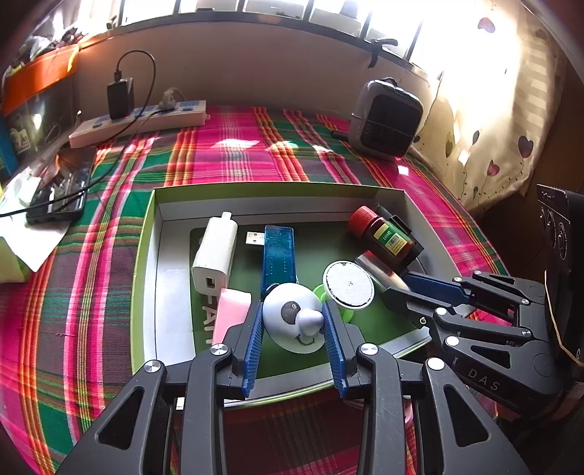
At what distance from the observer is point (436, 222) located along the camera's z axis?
27.2 centimetres

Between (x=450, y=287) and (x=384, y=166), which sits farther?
(x=384, y=166)

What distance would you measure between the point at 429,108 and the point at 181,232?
64.2cm

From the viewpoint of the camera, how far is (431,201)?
313mm

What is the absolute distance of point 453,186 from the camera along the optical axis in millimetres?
471

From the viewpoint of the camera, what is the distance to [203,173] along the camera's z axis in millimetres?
221

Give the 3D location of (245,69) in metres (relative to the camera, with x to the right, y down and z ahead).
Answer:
(-0.097, -0.378, 0.357)

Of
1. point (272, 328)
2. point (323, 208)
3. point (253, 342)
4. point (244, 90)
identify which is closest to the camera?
point (253, 342)

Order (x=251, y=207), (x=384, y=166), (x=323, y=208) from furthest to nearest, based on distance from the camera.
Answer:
(x=384, y=166)
(x=323, y=208)
(x=251, y=207)

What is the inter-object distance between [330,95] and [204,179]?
0.408 metres

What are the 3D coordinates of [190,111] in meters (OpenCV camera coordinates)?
(-0.158, -0.213, 0.278)

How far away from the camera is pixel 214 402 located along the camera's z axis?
5.3 centimetres

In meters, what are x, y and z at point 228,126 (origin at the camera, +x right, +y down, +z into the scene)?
(-0.101, -0.197, 0.315)

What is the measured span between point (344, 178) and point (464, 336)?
0.770 ft

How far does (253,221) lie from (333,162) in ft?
0.573

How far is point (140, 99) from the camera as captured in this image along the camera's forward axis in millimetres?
329

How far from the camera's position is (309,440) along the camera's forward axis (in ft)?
0.315

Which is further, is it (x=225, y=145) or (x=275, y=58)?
(x=275, y=58)

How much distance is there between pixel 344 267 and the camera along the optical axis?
138mm

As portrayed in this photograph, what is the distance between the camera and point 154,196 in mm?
143

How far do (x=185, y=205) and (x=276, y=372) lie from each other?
0.456 feet

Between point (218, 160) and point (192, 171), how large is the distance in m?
0.034

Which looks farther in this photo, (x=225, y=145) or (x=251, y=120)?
(x=251, y=120)
